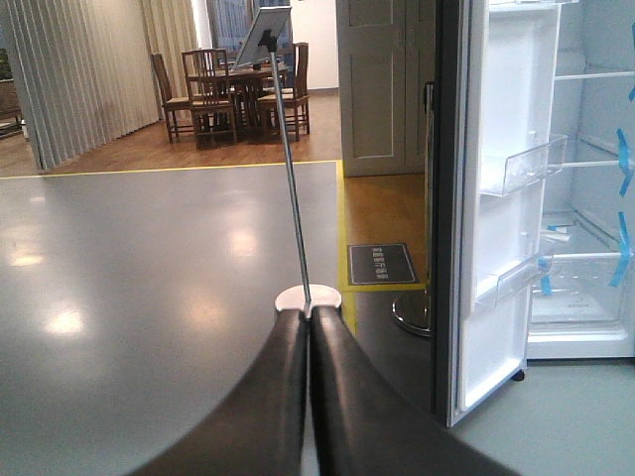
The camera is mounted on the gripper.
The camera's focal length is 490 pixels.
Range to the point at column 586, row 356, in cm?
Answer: 153.0 cm
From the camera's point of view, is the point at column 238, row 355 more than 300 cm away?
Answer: nope
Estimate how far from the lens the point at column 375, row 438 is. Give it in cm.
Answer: 6.6 cm
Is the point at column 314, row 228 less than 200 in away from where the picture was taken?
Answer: yep
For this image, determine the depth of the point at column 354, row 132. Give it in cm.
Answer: 381.3 cm
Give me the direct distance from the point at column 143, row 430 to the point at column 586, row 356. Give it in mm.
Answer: 1348 mm
